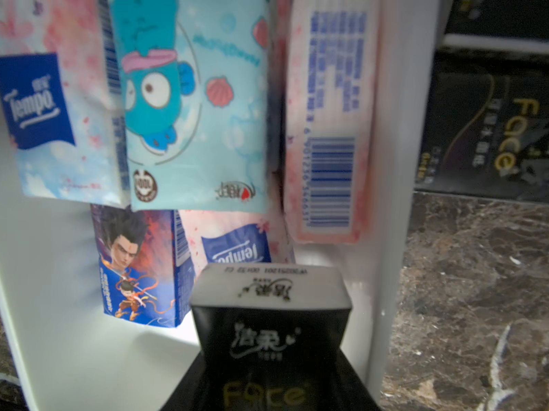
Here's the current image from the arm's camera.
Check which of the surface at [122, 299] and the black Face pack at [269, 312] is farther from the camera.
the surface at [122, 299]
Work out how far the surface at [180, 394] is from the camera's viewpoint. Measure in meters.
0.061m
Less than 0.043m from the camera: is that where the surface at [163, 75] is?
no
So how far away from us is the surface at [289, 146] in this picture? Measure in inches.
3.1in
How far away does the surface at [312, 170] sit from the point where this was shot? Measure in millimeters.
79mm
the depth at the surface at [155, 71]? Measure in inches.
2.9in
